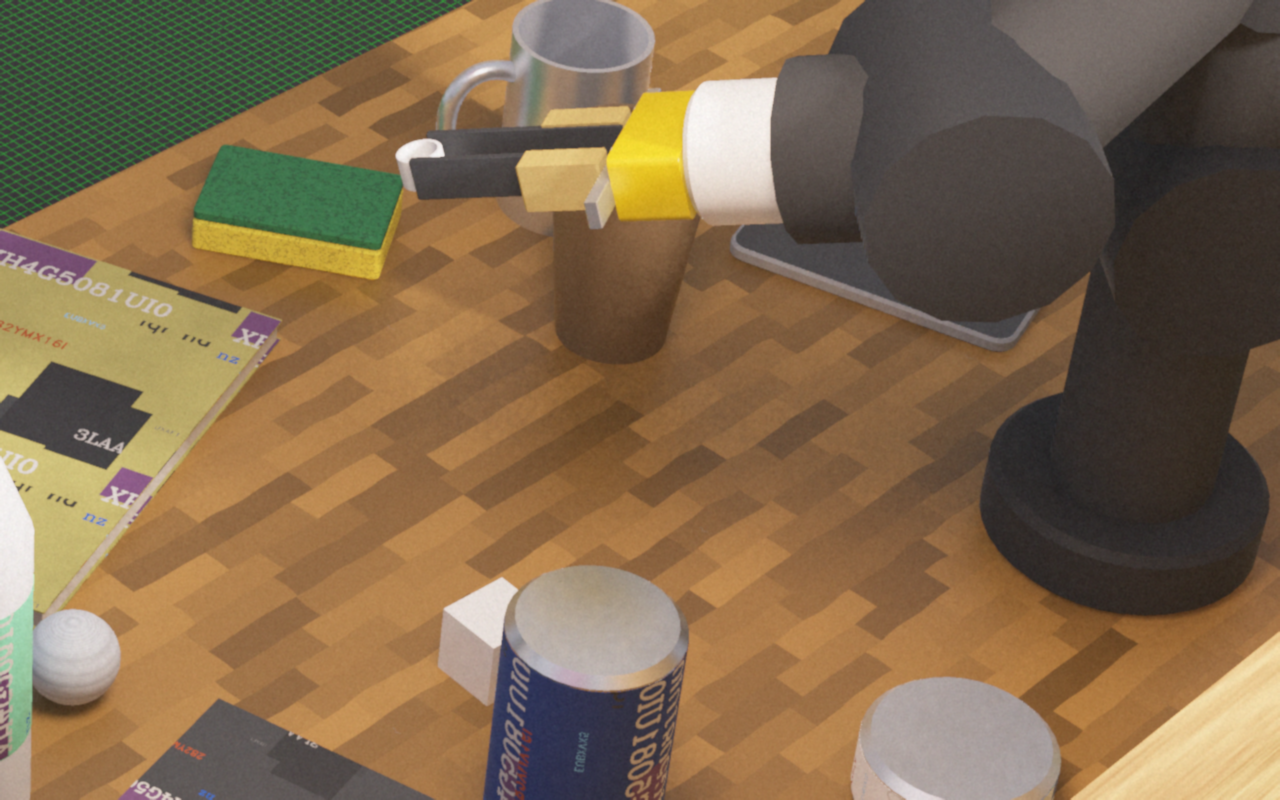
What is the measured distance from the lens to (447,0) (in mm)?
3578

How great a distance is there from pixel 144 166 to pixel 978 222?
22.86 inches

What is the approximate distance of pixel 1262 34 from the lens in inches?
59.98

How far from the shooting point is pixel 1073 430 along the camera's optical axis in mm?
1679

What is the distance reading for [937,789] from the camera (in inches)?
60.22

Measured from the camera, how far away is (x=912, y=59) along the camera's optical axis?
145.4 centimetres

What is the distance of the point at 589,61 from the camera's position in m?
1.884

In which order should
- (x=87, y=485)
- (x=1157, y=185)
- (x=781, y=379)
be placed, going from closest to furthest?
(x=1157, y=185) < (x=87, y=485) < (x=781, y=379)

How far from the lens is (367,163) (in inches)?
74.90

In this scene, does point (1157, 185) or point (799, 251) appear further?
point (799, 251)

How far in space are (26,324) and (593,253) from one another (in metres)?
0.268

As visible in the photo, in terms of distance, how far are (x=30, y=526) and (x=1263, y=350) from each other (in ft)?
2.285

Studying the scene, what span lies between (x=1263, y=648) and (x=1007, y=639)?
770 millimetres

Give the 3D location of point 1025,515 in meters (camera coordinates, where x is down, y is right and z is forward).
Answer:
(0.052, 0.174, 1.682)

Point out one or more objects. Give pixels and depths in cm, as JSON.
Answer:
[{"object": "ball", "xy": [74, 657], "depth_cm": 153.8}]

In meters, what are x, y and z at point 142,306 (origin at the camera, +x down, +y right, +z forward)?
(-0.044, -0.236, 1.767)

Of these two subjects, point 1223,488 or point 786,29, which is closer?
point 1223,488

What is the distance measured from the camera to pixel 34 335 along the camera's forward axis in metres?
1.740
